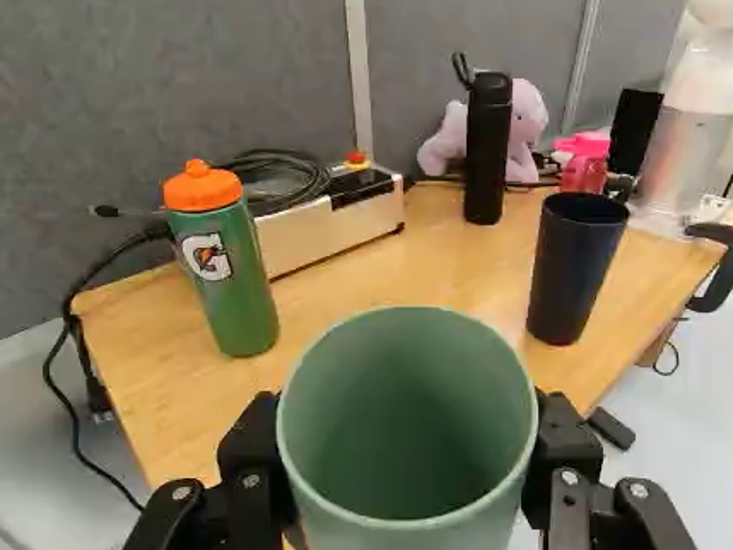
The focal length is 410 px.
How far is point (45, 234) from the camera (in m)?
0.55
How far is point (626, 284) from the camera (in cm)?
60.8
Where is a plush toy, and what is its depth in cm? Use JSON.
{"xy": [445, 146], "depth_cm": 91.0}
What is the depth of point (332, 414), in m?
0.16
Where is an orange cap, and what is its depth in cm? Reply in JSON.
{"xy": [202, 188], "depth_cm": 36.6}
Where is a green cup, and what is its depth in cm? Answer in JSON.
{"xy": [407, 415], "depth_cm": 17.7}
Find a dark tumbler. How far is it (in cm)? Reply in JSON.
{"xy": [581, 224], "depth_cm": 39.8}
